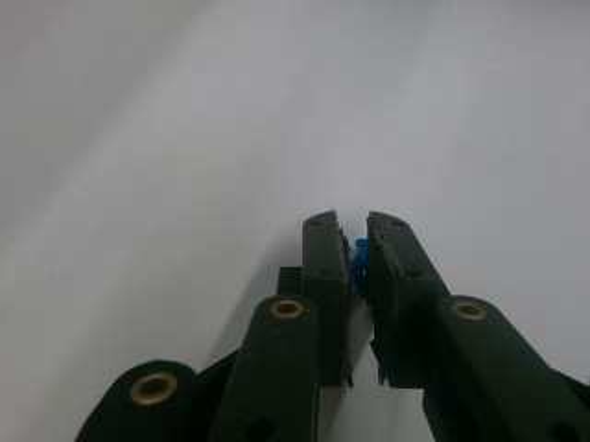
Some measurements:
I'd like the distance from the camera to the surface at x=39, y=155. I need it in cm.
Approximately 12.4cm
For this image, determine the depth of the surface at x=476, y=308. I need it in cm.
Approximately 6.9cm
The surface at x=432, y=317: less than 9.7cm from camera?
Yes
Depth to the surface at x=76, y=299, please. I need it in cm.
Approximately 10.5cm
Is it the surface at x=246, y=264 or the surface at x=286, y=131 that's farther from the camera?
The surface at x=286, y=131
